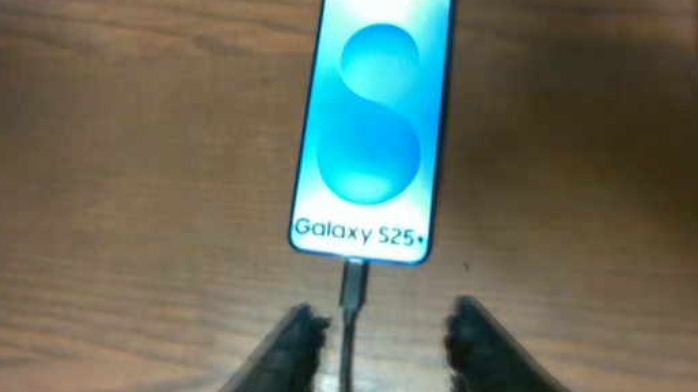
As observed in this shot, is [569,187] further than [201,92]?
No

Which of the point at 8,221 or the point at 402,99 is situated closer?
the point at 402,99

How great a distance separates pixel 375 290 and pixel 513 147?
0.10 meters

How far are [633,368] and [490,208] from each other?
9.9 cm

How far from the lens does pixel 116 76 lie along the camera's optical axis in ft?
0.90

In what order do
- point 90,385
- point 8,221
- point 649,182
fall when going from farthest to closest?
point 8,221 > point 90,385 > point 649,182

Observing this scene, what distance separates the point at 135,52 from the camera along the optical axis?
276 mm

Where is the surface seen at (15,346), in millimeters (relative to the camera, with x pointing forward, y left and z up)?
(259, 187, -85)

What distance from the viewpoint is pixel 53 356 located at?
25.4 cm

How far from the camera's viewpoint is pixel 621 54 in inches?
8.79

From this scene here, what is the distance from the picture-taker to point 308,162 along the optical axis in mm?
237

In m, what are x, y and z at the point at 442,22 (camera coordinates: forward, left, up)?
(0.235, -0.051, 0.095)

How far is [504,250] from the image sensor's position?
219 millimetres

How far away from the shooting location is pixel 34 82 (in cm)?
28.5

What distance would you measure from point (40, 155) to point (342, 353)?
0.22 meters

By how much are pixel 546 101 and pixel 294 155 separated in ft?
0.46

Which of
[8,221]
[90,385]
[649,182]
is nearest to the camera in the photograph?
[649,182]

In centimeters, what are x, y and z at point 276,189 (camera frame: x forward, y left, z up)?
(24.6, 4.0, 0.4)

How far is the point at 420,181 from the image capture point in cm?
22.5

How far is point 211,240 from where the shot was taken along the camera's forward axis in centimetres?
24.8

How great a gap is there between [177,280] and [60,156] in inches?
4.32

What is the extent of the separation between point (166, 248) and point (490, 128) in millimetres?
190
